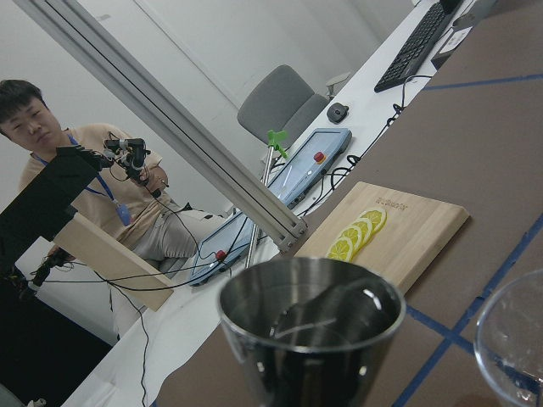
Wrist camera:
How much distance lies between the spot at pixel (241, 26) and the spot at pixel (271, 76), point to point? Use cm.
Answer: ~68 centimeters
Estimate the camera's range to the spot at pixel (276, 76). Use cm.
Answer: ~210 centimeters
So how far is the spot at pixel (191, 349) from the spot at pixel (252, 80)? Use cm.
Answer: ~204 centimeters
